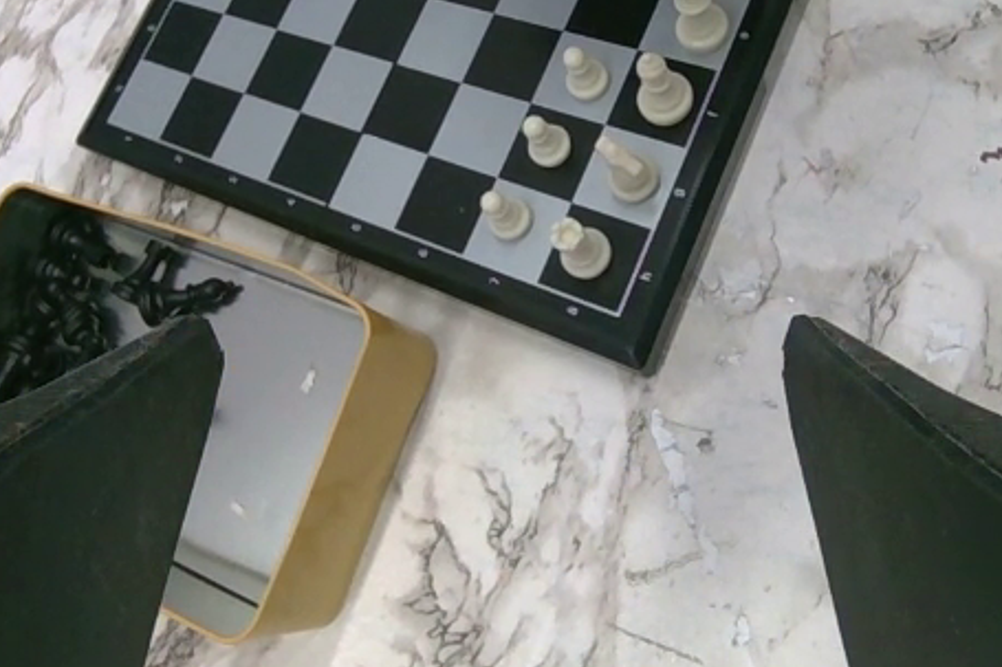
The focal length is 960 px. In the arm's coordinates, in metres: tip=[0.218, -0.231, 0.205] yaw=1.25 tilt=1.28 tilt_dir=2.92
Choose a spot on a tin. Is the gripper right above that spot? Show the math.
Tin: at (351, 406)
Going straight down, the gripper lands at: (703, 482)
Offset right in the image ≈ -0.106 m
Offset up in the image ≈ 0.023 m
Image right, in the arm's axes = (cos(yaw), sin(yaw)) = (cos(1.25), sin(1.25)) = (0.315, 0.949)
Image up, in the arm's axes = (-sin(yaw), cos(yaw)) = (-0.949, 0.315)
Move = offset right × image right + offset up × image up = -0.106 × (0.315, 0.949) + 0.023 × (-0.949, 0.315) = (-0.055, -0.093) m
New position = tip + move = (0.218, -0.231) + (-0.055, -0.093) = (0.163, -0.324) m
Length of the move = √((-0.055)² + (-0.093)²) = 0.108 m
Lined up (within 0.02 m)? 0.108 ≥ 0.02, so no
